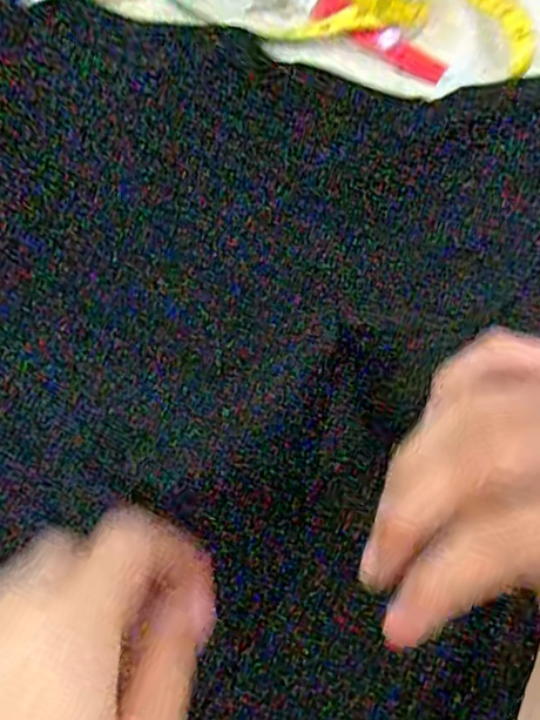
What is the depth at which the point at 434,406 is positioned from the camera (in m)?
0.215

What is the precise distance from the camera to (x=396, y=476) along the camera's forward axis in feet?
0.690

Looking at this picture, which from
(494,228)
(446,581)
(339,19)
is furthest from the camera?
(339,19)

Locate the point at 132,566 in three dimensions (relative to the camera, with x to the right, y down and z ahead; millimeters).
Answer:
(-37, 56, 204)

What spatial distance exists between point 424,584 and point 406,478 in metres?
0.029

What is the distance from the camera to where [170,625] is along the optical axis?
0.650ft

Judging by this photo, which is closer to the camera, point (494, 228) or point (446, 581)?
point (446, 581)

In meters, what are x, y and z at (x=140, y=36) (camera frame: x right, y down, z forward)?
(-0.081, -0.203, 0.483)

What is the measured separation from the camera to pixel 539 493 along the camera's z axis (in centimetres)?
19.0

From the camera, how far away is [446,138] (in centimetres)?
42.3

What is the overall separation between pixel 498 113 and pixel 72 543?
0.333 meters

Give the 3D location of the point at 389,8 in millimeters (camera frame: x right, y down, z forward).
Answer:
(76, -223, 480)

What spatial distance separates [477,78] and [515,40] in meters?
0.034

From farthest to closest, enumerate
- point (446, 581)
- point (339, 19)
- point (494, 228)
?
1. point (339, 19)
2. point (494, 228)
3. point (446, 581)

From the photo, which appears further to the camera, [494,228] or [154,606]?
[494,228]

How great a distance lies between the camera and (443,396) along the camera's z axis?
0.707 feet

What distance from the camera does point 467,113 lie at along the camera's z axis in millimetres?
419

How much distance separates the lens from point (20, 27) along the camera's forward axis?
0.492 m

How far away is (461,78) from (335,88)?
9.0 cm

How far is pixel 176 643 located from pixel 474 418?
0.326 feet

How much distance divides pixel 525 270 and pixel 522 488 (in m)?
0.268

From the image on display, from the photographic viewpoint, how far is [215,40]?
1.543 ft

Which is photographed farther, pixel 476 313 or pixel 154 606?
pixel 476 313
